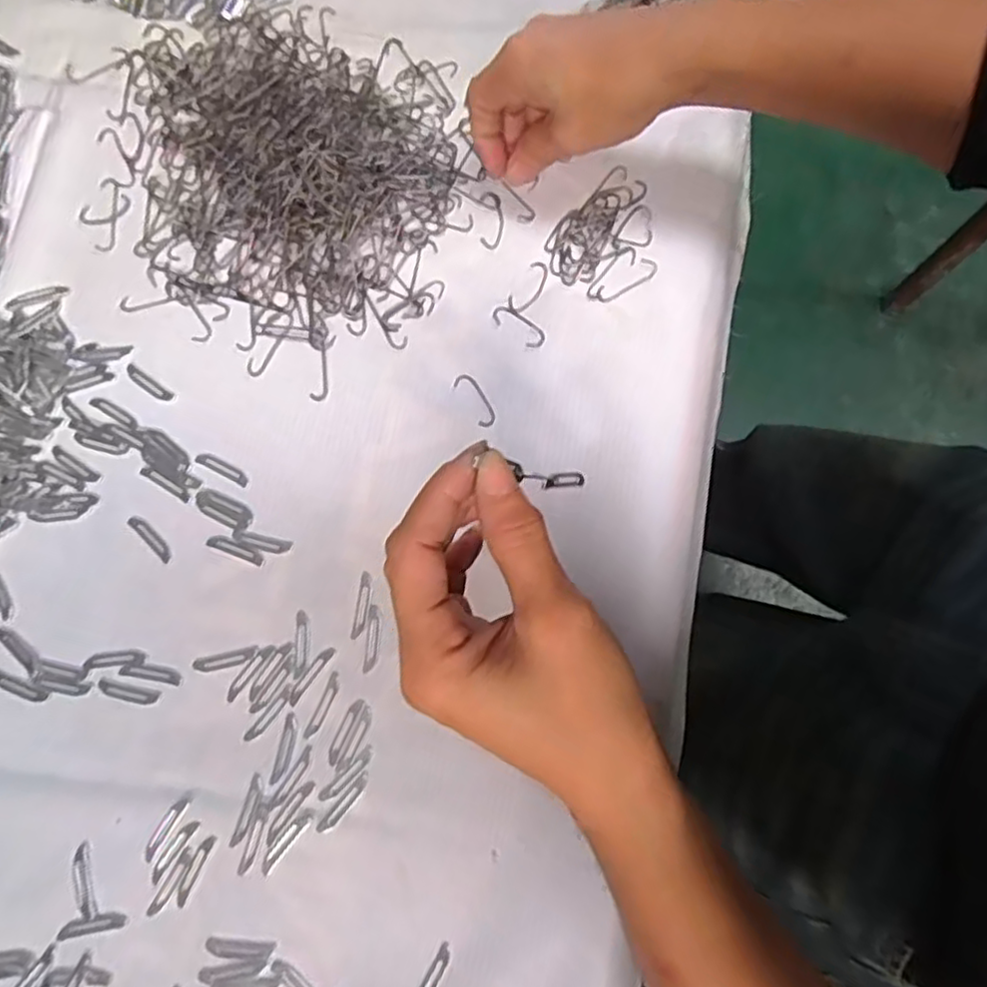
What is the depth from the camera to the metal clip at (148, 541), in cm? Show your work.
Opposite edges: (131, 517), (170, 560)
Physical size across the line of sight ≈ 3.2 cm
Size in pixels = √((170 - 131)² + (560 - 517)²) = 58 px
Focal length ≈ 680 px
Depth = focal length × physical size / size in pixels = 680 × 3.2 / 58 = 37.5 cm
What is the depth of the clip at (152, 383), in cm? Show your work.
Opposite edges: (126, 367), (171, 401)
Physical size across the line of sight ≈ 3.2 cm
Size in pixels = √((171 - 126)² + (401 - 367)²) = 56 px
Depth = focal length × physical size / size in pixels = 680 × 3.2 / 56 = 38.9 cm
